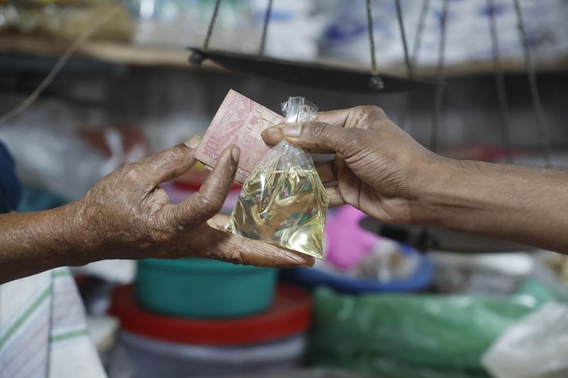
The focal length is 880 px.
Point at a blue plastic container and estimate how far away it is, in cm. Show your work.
Pixel: (363, 285)
Endpoints: (284, 279), (432, 276)
Size in pixels = √((432 − 284)² + (279 − 276)²) = 148 px
True size ≈ 20.6 cm
Depth = focal length × true size ÷ size in pixels = 880 × 20.6 ÷ 148 = 122.5 cm
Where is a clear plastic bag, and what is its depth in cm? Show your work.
Pixel: (284, 193)
Endpoints: (278, 245), (297, 97)
Size in pixels = √((297 − 278)² + (245 − 97)²) = 149 px
True size ≈ 11.4 cm
Depth = focal length × true size ÷ size in pixels = 880 × 11.4 ÷ 149 = 67.3 cm
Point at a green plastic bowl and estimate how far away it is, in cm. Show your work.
Pixel: (203, 287)
Endpoints: (136, 284), (274, 291)
Size in pixels = √((274 − 136)² + (291 − 284)²) = 138 px
True size ≈ 16.4 cm
Depth = focal length × true size ÷ size in pixels = 880 × 16.4 ÷ 138 = 104.6 cm
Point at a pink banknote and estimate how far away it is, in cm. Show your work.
Pixel: (238, 132)
Endpoints: (211, 167), (258, 103)
Size in pixels = √((258 − 211)² + (167 − 103)²) = 79 px
True size ≈ 6.1 cm
Depth = focal length × true size ÷ size in pixels = 880 × 6.1 ÷ 79 = 67.9 cm
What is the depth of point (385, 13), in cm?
142.8
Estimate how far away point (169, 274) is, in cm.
103.7
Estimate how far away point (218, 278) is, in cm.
103.3
